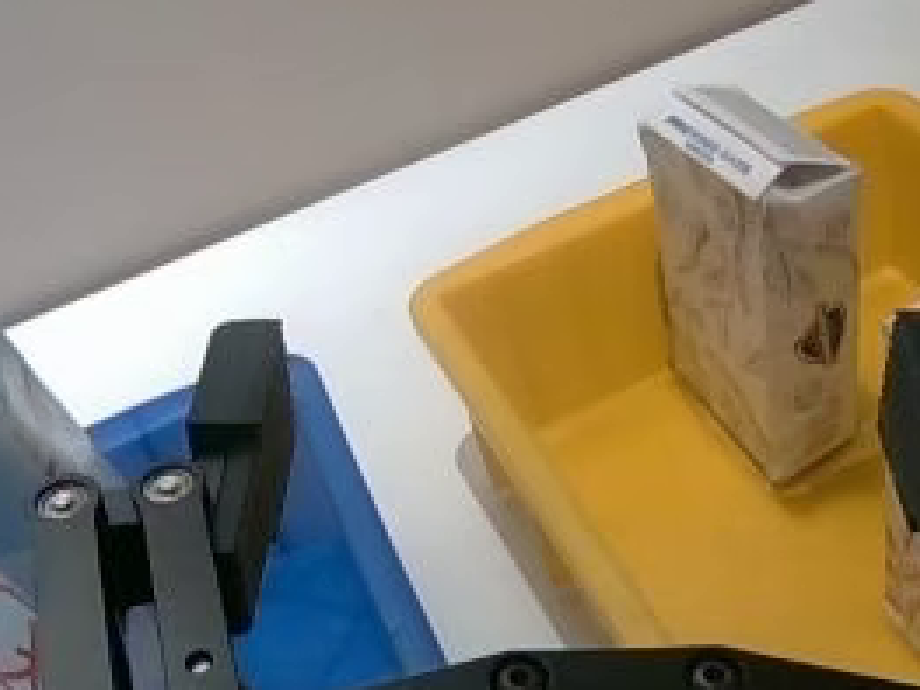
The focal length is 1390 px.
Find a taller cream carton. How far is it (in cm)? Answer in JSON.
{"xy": [753, 278], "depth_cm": 38.6}
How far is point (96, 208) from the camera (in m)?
0.595
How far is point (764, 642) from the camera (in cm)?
37.6
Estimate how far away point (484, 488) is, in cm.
45.2
